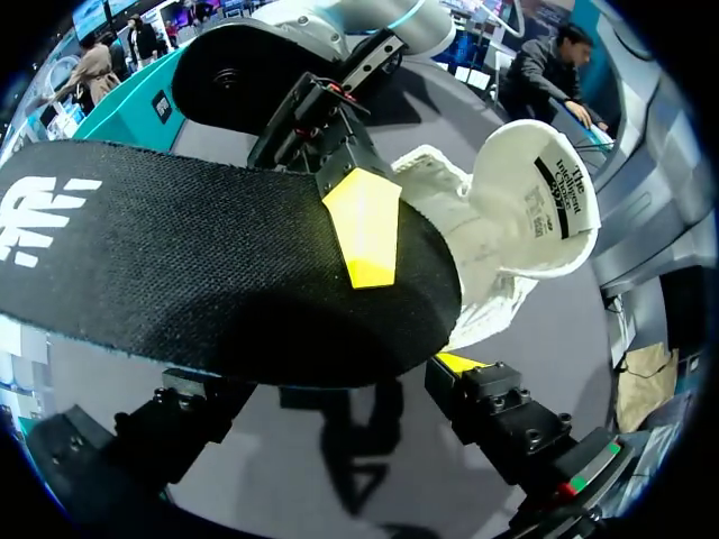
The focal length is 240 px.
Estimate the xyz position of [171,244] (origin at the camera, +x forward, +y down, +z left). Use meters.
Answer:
(0.044, -0.006, 0.043)

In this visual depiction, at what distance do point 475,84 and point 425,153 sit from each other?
2.753 m

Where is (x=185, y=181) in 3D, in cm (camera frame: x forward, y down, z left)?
(5.0, -2.4, 4.5)

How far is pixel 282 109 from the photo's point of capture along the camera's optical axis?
10.2 cm

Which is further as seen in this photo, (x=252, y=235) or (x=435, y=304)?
(x=435, y=304)

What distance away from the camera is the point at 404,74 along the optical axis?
377mm

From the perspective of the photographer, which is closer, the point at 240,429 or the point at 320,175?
the point at 320,175

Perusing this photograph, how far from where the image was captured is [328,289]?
0.232 ft

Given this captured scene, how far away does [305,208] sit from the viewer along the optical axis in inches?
3.01

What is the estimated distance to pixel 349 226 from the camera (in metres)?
0.078

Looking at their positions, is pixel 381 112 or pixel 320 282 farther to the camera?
pixel 381 112

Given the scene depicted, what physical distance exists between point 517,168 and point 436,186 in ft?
0.165

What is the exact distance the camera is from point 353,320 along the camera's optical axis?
7.2 centimetres

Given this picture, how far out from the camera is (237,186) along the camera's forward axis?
61mm

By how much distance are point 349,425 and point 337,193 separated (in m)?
0.171

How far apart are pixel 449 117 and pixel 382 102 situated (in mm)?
115

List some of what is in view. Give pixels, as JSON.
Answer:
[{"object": "tongue", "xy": [528, 191]}]

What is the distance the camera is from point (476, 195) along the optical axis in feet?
0.385
